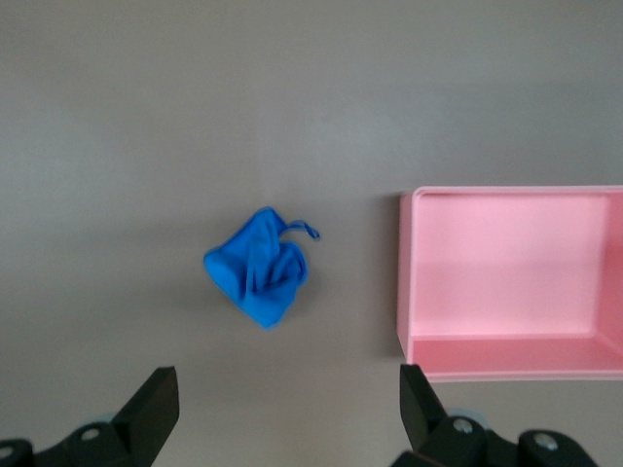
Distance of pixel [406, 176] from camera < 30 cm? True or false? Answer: false
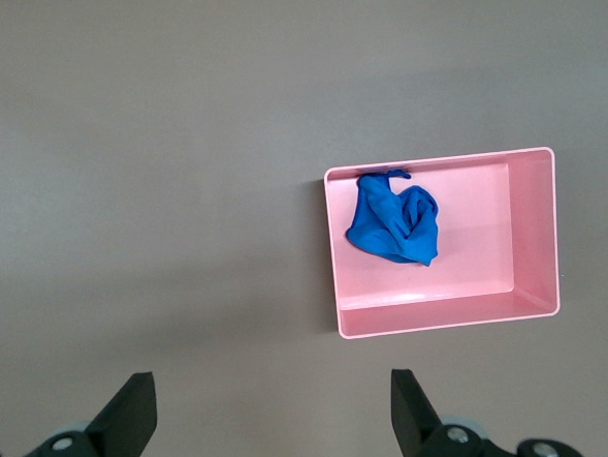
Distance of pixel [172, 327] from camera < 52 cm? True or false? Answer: false
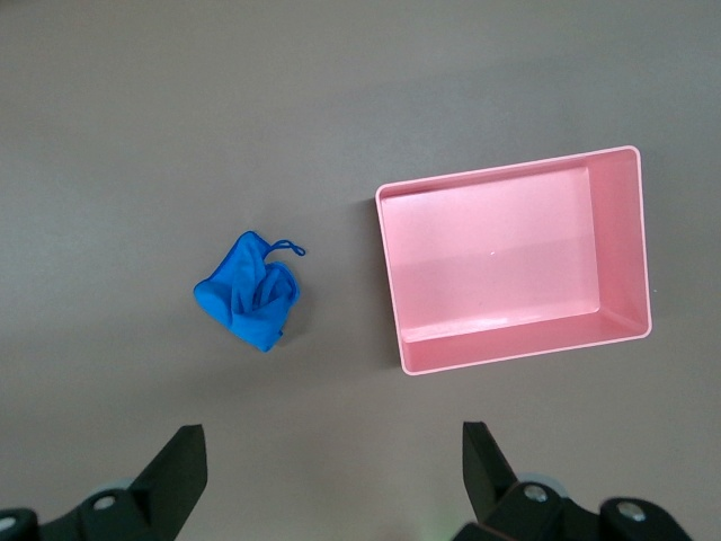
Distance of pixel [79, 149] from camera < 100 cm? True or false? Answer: true
